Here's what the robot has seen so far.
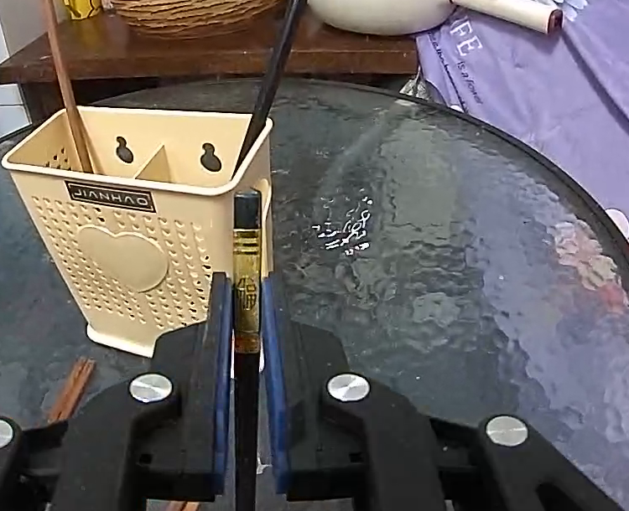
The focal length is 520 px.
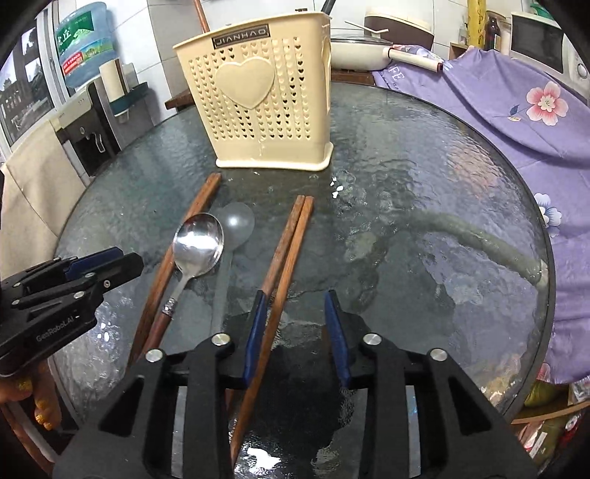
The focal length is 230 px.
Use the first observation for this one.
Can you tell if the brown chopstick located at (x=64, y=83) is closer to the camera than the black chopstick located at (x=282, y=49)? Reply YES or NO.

NO

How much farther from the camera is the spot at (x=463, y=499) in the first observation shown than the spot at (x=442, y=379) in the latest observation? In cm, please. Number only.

2.7

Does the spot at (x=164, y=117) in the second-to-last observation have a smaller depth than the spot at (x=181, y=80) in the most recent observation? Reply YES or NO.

YES

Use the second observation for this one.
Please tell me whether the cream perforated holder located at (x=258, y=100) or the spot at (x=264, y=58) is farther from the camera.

cream perforated holder located at (x=258, y=100)

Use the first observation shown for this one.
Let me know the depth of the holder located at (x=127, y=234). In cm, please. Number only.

25.9

